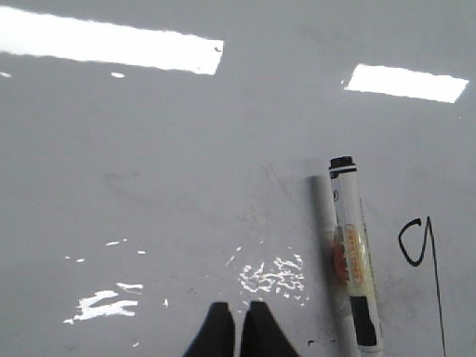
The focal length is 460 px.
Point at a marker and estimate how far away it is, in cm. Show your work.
Position in the image: (343, 169)
Opposite edges: (348, 277), (371, 273)
Span in the image = √((371 − 348)² + (277 − 273)²) = 23 px
True span ≈ 1.4 cm
Depth = focal length × true span / span in the image = 460 × 1.4 / 23 = 28.0 cm
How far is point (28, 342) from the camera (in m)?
0.189
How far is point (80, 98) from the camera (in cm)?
21.0
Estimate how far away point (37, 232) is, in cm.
19.5
